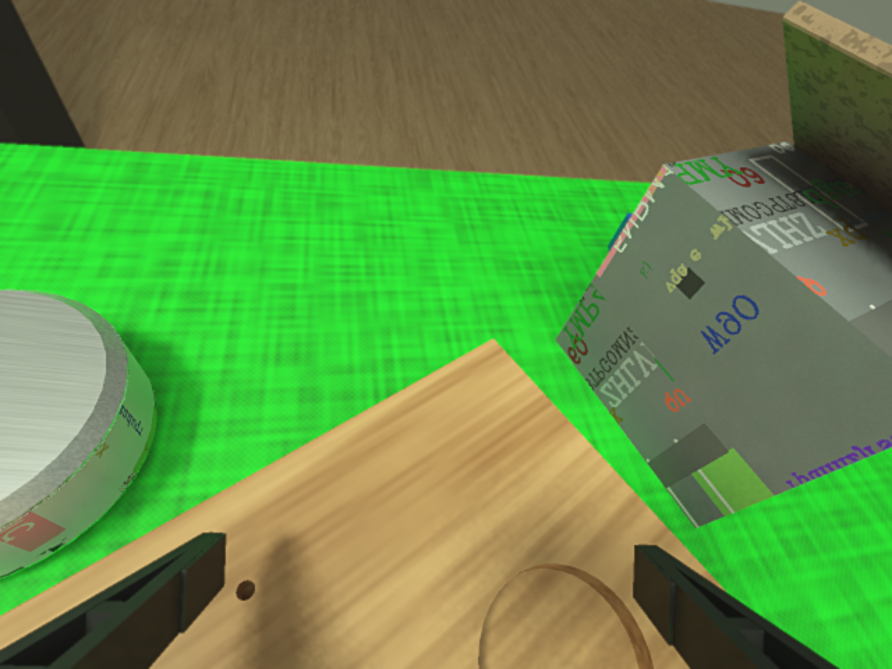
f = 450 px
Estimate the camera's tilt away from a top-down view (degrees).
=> roughly 38°
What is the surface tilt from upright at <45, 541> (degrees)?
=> roughly 0°
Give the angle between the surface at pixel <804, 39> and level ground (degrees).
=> roughly 35°
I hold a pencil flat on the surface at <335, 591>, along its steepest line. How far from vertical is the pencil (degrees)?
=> roughly 90°
